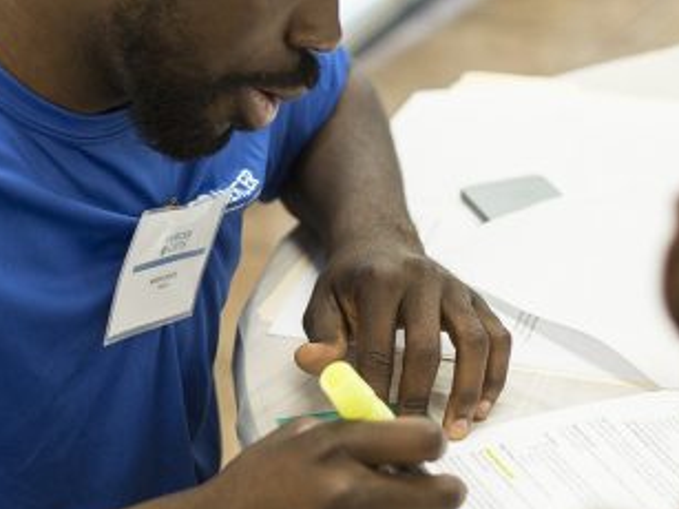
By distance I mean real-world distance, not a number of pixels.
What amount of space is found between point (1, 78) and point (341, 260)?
363mm

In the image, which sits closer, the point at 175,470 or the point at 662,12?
the point at 175,470

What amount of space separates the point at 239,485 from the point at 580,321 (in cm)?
49

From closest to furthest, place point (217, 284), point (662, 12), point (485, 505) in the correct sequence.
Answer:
point (485, 505), point (217, 284), point (662, 12)

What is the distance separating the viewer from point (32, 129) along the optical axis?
4.25 ft

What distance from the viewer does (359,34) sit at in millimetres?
3853

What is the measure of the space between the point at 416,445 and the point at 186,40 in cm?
38

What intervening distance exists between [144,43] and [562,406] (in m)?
0.45

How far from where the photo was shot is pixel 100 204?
1347 mm

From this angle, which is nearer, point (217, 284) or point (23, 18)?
point (23, 18)

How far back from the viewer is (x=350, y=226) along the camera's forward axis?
154cm

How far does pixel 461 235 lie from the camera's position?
63.9 inches

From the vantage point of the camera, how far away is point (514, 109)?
1846mm

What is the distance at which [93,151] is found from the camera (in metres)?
1.33

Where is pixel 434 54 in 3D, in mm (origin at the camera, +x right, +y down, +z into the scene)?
(219, -462, 3918)

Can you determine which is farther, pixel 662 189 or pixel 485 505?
pixel 662 189

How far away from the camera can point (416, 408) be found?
139 cm

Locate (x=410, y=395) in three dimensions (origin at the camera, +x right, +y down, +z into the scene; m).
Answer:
(0.06, 0.11, 1.38)

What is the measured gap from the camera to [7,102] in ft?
4.20

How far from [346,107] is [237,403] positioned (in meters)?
0.40

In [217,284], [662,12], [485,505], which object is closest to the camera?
[485,505]

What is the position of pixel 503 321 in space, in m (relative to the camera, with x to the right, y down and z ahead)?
(0.14, 0.06, 1.49)

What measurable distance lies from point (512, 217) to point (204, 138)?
1.38 feet
